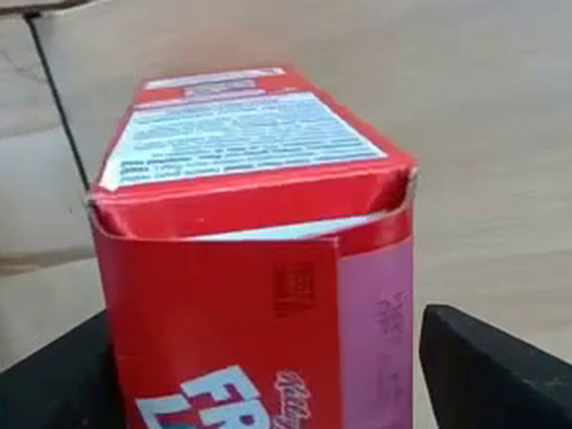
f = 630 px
Q: Is the spot at pixel <101, 218> more remote from the camera than the spot at pixel <392, 134>?
(1) No
(2) Yes
A: 1
Q: Distance between the spot at pixel <392, 134> and the spot at pixel <427, 294> please
(1) 0.123 meters
(2) 0.059 meters
A: 2
Q: What's the camera's distance to the spot at pixel <386, 32>?
(1) 0.192 meters
(2) 0.070 meters
(3) 0.116 meters
(4) 0.317 meters
A: 1
Q: Would you say the spot at pixel <406, 99> lies more than 0.3 meters from where the camera is?
(1) No
(2) Yes
A: 1
Q: Is the spot at pixel <427, 294> more distant from the camera than 0.1 meters?
(1) Yes
(2) No
A: 1
